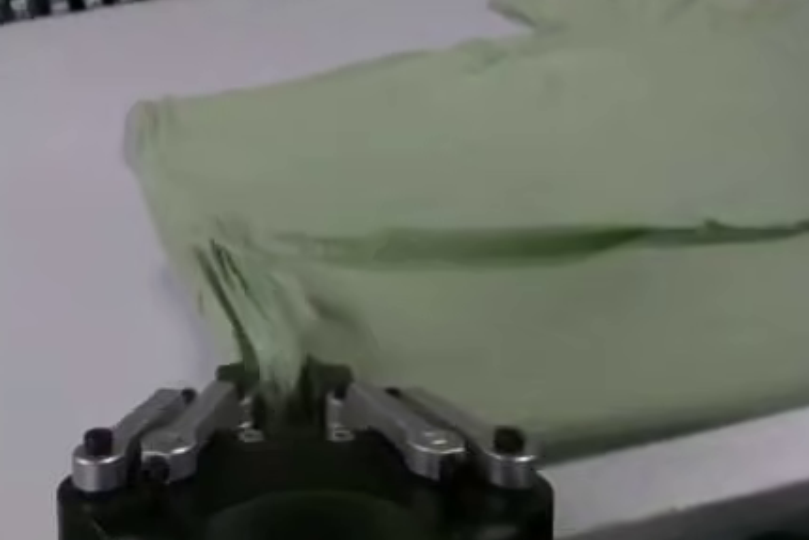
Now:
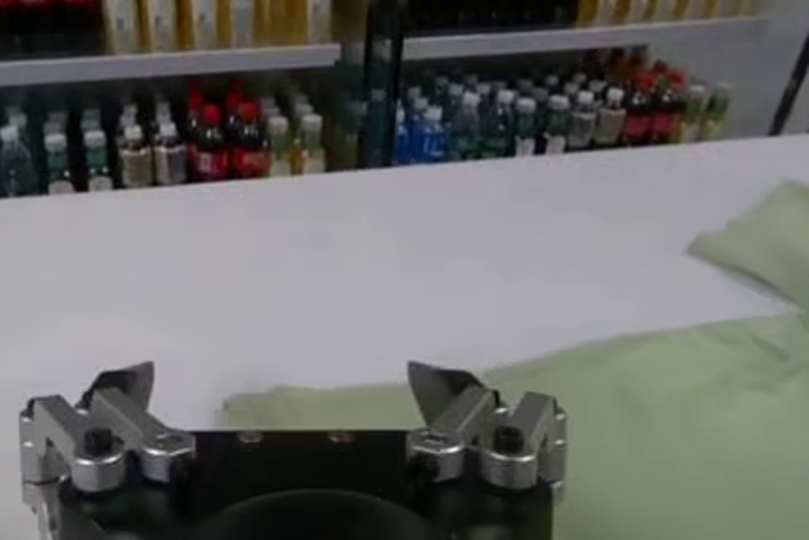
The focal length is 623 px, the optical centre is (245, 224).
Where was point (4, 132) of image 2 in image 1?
[14, 3]
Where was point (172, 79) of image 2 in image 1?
out of view
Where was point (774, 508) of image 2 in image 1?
[447, 136]
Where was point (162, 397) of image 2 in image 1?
[99, 119]
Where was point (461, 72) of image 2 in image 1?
out of view
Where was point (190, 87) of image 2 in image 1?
out of view
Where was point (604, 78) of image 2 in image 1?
out of view
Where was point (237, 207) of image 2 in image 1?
[166, 15]
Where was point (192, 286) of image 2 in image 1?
[126, 63]
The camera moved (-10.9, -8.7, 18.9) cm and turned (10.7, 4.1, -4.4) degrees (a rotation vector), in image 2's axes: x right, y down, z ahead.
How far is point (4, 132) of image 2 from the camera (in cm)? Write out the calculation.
In image 1: (14, 3)
Lens distortion: small
Without the rotation = (14, 3) rotated by (-10.7, -4.1, 4.4) degrees = (-12, 105)
Parallax in y = 105 − 132 = -27 px
Pixels from centre = 105 − 224 = -119 px
Depth = (focal length × move down − pixels from centre × move ahead) ÷ parallax = (623 × (-8.7) − (-119) × 18.9) ÷ (-27) = (-5420.1 − (-2249.1)) ÷ (-27) = -3171 ÷ (-27) = 117.4 cm
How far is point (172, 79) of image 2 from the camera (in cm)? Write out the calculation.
In image 1: out of view, so can't triangulate
Depth ≈ 137.2 cm
